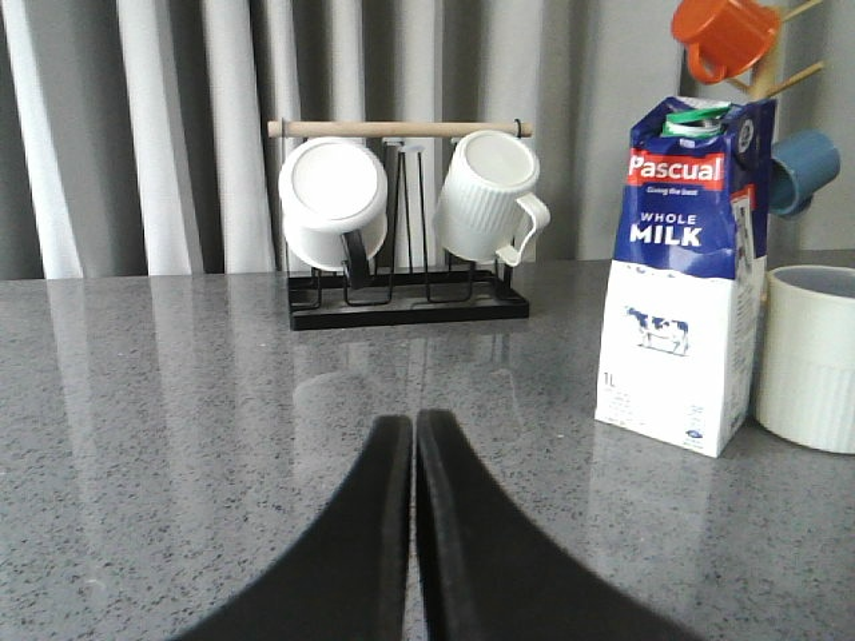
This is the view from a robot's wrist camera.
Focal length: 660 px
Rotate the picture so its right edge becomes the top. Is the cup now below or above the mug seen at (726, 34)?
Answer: Below.
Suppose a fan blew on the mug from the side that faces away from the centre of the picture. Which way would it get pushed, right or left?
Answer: Left.
